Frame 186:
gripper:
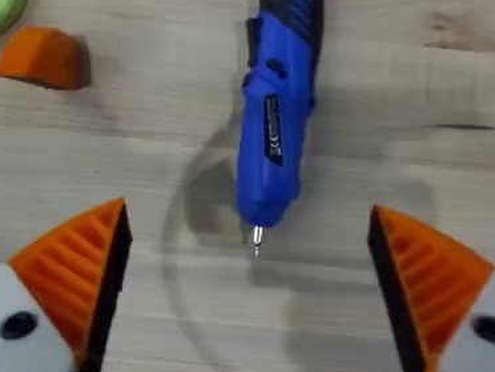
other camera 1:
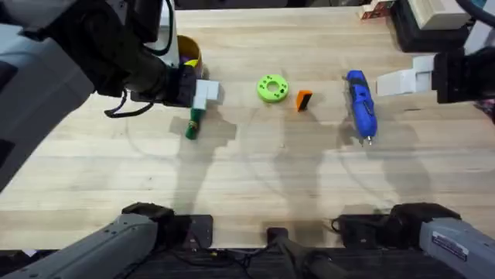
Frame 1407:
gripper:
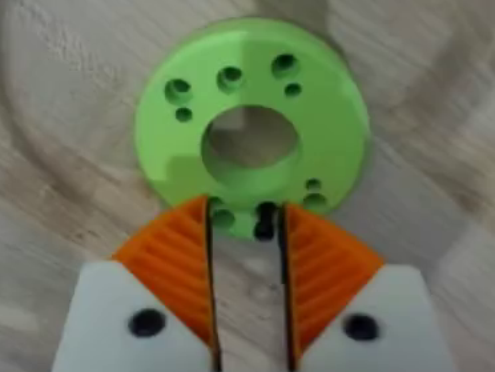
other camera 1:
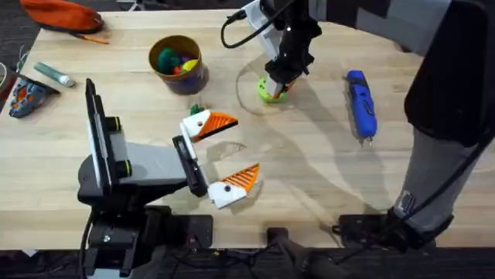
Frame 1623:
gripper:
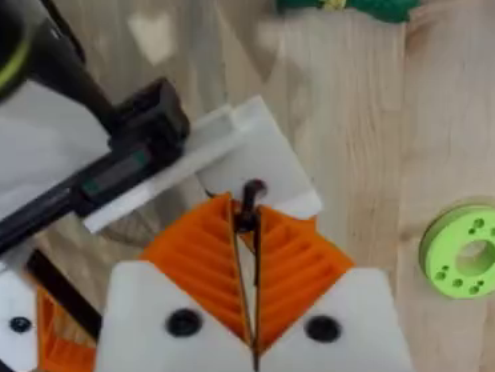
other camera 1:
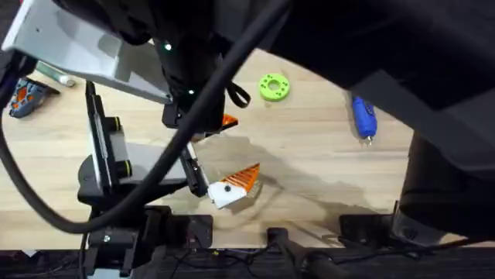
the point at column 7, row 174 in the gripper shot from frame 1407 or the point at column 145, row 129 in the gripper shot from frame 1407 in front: The point at column 145, row 129 in the gripper shot from frame 1407
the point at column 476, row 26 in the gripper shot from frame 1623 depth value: 14.5 inches
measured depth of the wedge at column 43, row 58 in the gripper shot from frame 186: 12.3 inches
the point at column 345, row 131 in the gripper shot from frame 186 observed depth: 15.2 inches
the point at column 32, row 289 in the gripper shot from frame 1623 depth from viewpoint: 8.7 inches
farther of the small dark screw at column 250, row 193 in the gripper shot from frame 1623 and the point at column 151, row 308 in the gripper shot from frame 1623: The small dark screw at column 250, row 193 in the gripper shot from frame 1623
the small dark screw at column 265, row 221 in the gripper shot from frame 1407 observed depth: 7.6 inches
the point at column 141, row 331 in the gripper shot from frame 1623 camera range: 5.3 inches
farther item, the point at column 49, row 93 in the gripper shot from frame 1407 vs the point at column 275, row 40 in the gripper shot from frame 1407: The point at column 49, row 93 in the gripper shot from frame 1407
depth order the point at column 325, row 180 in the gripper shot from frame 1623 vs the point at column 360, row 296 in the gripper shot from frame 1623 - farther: The point at column 325, row 180 in the gripper shot from frame 1623
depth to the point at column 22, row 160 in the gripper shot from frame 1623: 5.8 inches
